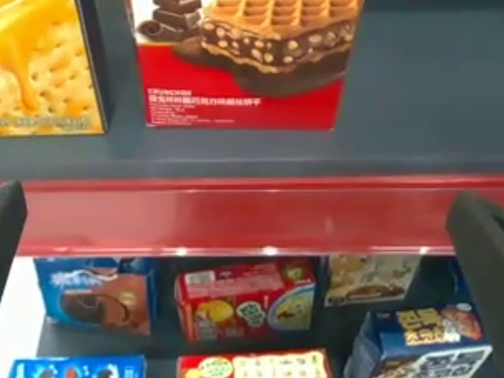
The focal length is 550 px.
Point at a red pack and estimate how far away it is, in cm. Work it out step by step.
Pixel: (247, 298)
Edge pixels: (178, 307), (312, 294)
Span in the image = √((312 − 178)² + (307 − 294)²) = 135 px
Physical span ≈ 13.4 cm
Distance = focal length × physical span / span in the image = 550 × 13.4 / 135 = 54.6 cm
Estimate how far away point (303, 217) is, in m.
0.247
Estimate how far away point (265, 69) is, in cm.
22.8
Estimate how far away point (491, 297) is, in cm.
10.8
